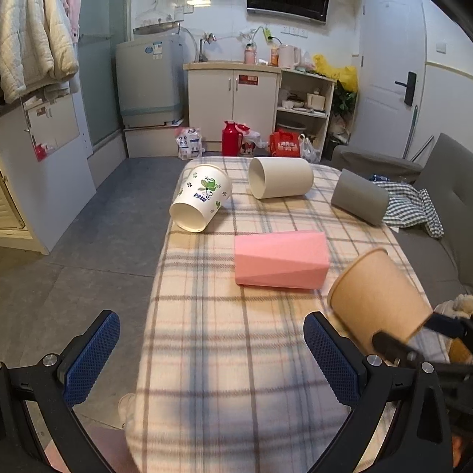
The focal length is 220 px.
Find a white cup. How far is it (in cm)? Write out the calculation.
Position in the image: (206, 189)
Edge pixels: (182, 228), (220, 168)
Size in pixels = sqrt((220 - 182)^2 + (228 - 168)^2) = 71 px
True size: about 10.2 cm
Depth = focal length * true size / size in pixels = 220 * 10.2 / 71 = 31.6 cm
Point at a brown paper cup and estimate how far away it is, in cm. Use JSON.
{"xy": [372, 296], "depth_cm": 15.3}
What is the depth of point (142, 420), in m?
0.147
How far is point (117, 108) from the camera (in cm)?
152.0
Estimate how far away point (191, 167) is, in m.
0.470
